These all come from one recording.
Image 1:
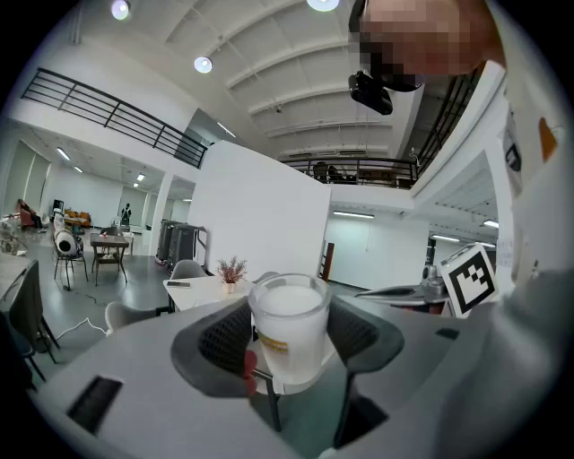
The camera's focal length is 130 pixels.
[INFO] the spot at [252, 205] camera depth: 2.42 m.
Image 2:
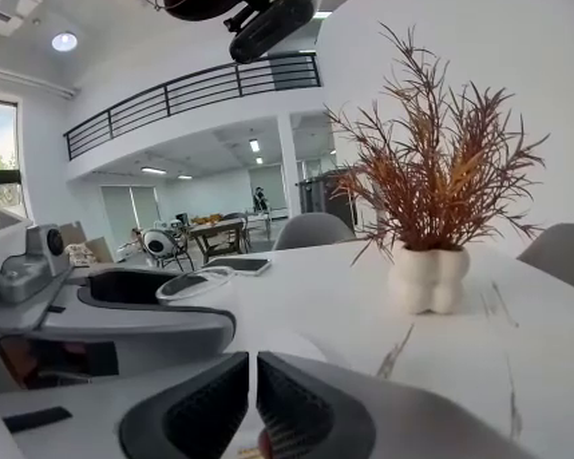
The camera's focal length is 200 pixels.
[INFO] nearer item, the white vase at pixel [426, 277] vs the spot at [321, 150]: The white vase at pixel [426, 277].
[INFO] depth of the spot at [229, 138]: 4.71 m.
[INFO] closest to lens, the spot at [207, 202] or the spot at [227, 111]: The spot at [227, 111].
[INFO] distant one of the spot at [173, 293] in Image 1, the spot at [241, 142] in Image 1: The spot at [241, 142] in Image 1.
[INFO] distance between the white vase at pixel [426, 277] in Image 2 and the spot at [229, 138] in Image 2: 5.27 m.
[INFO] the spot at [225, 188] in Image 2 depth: 6.45 m.
